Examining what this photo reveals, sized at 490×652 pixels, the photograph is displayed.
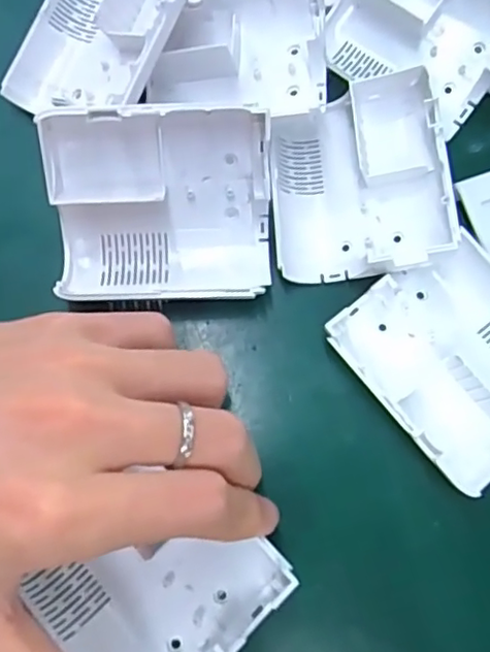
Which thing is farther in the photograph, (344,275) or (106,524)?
(344,275)

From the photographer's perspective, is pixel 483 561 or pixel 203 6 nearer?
pixel 483 561

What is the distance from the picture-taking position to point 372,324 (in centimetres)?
25.0

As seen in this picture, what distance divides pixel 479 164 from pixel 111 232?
16.0 cm

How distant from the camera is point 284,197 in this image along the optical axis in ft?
0.852

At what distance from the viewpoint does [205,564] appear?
8.77 inches

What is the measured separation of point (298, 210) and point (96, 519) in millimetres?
151

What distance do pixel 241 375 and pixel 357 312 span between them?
0.052 m

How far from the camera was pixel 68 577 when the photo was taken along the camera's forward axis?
222mm

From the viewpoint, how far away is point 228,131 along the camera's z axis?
0.222 metres

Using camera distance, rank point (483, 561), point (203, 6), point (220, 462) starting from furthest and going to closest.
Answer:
point (203, 6), point (483, 561), point (220, 462)

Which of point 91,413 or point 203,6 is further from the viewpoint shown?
point 203,6

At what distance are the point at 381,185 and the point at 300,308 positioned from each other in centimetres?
6.0

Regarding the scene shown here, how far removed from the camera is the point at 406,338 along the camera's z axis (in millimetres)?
249

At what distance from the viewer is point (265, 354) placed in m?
0.250

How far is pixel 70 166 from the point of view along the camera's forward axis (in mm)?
224

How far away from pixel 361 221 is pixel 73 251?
11.5 centimetres

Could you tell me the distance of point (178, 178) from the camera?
0.233 m

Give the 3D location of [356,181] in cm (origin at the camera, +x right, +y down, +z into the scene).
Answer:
(4.7, -6.1, 25.9)

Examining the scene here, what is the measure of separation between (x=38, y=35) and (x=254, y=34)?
0.314ft

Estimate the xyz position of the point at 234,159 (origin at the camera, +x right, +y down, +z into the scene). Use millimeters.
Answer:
(-4, -62, 231)

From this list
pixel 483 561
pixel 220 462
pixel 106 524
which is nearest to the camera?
pixel 106 524

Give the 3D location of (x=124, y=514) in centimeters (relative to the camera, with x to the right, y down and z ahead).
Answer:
(-3.1, 4.8, 16.5)
